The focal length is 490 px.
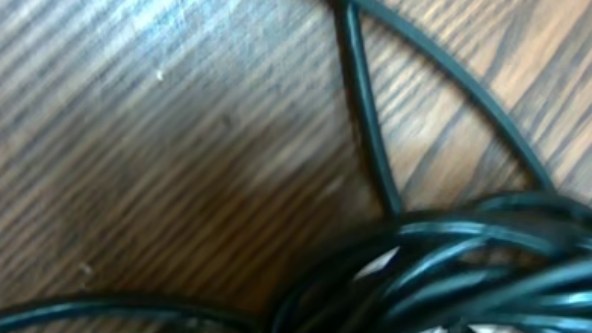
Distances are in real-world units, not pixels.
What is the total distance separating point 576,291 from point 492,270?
0.62 inches

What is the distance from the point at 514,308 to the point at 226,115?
6.9cm

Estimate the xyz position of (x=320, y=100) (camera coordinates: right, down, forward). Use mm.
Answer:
(6, -14, 108)

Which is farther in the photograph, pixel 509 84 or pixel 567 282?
pixel 509 84

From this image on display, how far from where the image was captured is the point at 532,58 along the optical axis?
115 mm

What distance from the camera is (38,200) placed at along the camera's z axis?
102 millimetres

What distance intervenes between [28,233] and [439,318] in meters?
0.08

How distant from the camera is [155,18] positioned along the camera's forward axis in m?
0.10

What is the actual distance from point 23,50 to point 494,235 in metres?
0.10

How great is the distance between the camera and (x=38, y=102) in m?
0.10

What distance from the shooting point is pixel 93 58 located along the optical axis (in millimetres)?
100

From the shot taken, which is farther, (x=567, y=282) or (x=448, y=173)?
(x=448, y=173)

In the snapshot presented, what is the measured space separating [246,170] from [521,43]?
0.07 meters

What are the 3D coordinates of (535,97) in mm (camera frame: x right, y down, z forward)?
(58, -17, 116)

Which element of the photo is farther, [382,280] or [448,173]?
[448,173]

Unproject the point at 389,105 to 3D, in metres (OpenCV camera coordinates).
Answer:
(0.021, -0.014, 0.111)

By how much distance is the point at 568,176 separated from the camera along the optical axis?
0.395ft

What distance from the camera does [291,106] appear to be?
107 millimetres

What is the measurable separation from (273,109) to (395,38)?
3.2 centimetres

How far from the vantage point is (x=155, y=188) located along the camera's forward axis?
0.346ft

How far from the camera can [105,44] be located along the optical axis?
0.328 ft
